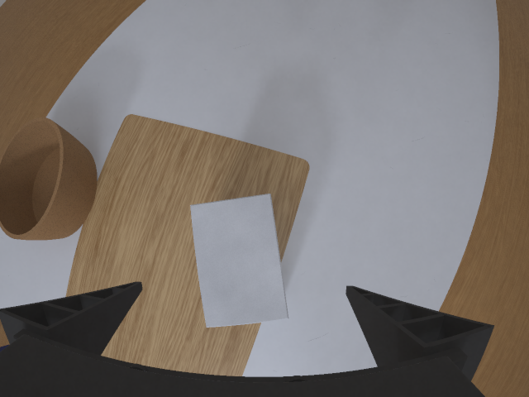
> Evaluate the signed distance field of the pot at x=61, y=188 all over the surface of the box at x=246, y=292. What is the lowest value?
14.8 cm
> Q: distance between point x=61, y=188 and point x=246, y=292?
20.4 cm
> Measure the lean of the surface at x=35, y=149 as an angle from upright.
5 degrees
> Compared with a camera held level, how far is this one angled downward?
79 degrees
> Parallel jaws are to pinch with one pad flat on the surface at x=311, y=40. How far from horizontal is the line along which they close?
90 degrees
